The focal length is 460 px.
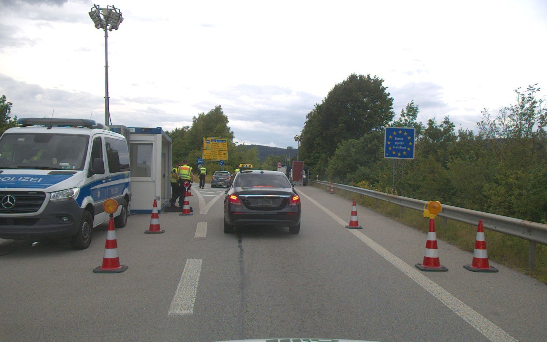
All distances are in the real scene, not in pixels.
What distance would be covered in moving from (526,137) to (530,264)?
10962 millimetres

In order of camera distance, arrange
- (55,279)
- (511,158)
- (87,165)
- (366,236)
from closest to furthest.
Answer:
1. (55,279)
2. (87,165)
3. (366,236)
4. (511,158)

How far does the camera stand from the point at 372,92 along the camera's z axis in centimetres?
5264

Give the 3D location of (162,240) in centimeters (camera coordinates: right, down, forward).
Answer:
(-245, 146, 978)

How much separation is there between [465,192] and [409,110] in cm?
2452

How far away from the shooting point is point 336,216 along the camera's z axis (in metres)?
15.6

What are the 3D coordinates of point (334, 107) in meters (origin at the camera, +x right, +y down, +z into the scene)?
(6.23, -6.35, 50.87)

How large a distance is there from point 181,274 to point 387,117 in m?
47.4

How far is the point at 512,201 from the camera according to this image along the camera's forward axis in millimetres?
12379

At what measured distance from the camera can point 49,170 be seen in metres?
8.30

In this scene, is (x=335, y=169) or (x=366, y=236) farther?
(x=335, y=169)

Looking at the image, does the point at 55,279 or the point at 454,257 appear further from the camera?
the point at 454,257

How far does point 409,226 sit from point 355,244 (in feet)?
14.3

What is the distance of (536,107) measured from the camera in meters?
17.9

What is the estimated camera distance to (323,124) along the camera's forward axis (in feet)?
173

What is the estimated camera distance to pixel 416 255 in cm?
782

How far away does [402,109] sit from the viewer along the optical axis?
40.1 meters

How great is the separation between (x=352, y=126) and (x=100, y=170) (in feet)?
152

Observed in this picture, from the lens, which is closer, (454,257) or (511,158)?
(454,257)

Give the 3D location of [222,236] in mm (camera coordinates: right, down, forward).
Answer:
(-1271, 1485, 10464)

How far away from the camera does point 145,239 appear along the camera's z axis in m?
10.5

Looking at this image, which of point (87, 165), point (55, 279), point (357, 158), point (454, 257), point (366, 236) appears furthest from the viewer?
point (357, 158)

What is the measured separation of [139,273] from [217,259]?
4.87 feet
